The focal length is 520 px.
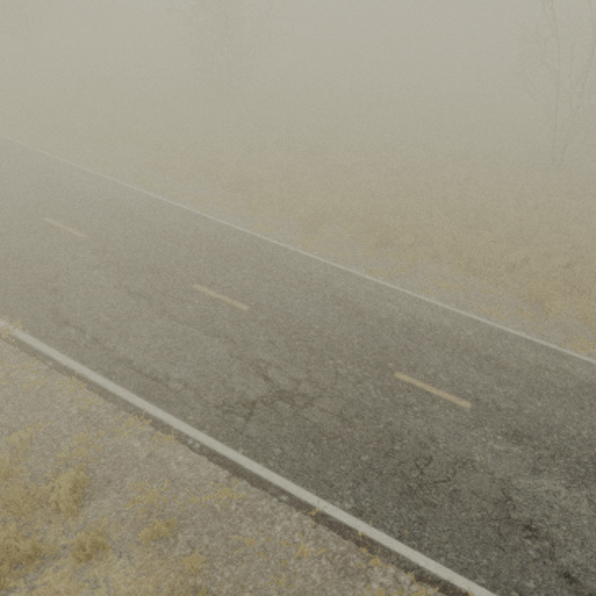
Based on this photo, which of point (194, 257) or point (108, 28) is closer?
point (194, 257)

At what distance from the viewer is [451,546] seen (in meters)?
7.72

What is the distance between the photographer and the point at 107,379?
36.2 ft

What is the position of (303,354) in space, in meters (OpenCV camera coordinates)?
(0.19, 1.28, 11.69)

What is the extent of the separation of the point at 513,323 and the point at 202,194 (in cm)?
1215

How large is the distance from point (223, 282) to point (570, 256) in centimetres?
1137

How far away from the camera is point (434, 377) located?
1110cm

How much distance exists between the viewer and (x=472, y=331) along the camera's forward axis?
12811mm

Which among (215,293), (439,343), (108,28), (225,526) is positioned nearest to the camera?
(225,526)

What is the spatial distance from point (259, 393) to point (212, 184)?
12.4 metres

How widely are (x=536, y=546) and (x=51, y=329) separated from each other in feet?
35.1

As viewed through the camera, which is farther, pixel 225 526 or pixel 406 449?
pixel 406 449

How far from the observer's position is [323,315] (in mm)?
13084

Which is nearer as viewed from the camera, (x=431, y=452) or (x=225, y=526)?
(x=225, y=526)

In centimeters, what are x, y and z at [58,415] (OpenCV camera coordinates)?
(-435, 221, 1039)

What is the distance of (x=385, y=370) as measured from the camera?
1125 centimetres

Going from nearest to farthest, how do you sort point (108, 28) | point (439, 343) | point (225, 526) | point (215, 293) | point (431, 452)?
1. point (225, 526)
2. point (431, 452)
3. point (439, 343)
4. point (215, 293)
5. point (108, 28)

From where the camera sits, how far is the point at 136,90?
1234 inches

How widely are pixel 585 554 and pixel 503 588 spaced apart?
1.58m

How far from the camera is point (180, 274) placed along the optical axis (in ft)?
47.5
